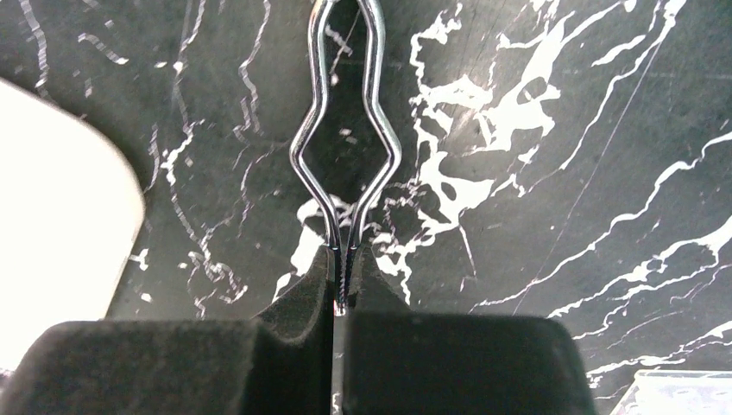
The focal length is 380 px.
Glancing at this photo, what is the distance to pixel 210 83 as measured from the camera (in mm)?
116

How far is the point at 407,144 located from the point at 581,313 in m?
0.13

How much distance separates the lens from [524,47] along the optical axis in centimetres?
10.1

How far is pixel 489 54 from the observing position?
10.3 cm

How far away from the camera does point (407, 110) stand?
0.12m

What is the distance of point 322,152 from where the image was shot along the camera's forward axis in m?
0.13

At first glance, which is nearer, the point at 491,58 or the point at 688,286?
the point at 491,58

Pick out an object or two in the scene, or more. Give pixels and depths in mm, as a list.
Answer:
- black marbled table [535,173]: 128 mm

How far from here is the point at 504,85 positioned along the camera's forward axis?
10.8cm

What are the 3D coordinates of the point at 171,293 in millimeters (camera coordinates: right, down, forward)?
(-103, 43, 197)

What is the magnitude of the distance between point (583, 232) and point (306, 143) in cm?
11.0

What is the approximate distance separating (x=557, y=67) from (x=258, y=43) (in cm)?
8.4

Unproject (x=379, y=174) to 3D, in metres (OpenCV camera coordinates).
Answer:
(0.004, -0.013, 0.132)

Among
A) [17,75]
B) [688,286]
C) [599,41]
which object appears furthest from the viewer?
[688,286]

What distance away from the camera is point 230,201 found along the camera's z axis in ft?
0.49

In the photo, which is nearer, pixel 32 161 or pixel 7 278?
pixel 32 161

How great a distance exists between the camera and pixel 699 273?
0.503ft

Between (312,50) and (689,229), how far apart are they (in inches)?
5.86
